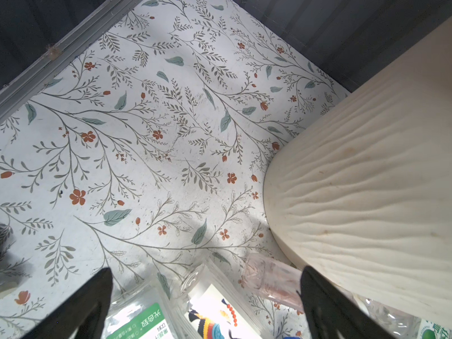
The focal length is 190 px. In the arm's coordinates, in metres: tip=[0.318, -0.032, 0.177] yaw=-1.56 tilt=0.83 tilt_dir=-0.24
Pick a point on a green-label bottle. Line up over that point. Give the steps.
Green-label bottle: pixel (139, 320)
Where the gripper would land: (169, 255)
Offset right in the image ≈ -0.030 m
Offset up in the image ≈ -0.052 m
Image right, in the arm's axes = (cos(yaw), sin(yaw)) = (cos(-1.56), sin(-1.56)) = (0.011, -1.000)
Image up, in the arm's axes = (-sin(yaw), cos(yaw)) = (1.000, 0.011)
Move = offset right × image right + offset up × image up = -0.030 × (0.011, -1.000) + (-0.052) × (1.000, 0.011) = (-0.052, 0.029) m
Goal = tip + move = (0.318, -0.032) + (-0.052, 0.029) = (0.266, -0.003) m
Length of the move = √((-0.052)² + 0.029²) = 0.060 m
Lined up before the move (within 0.02 m)? 0.060 ≥ 0.02, so no
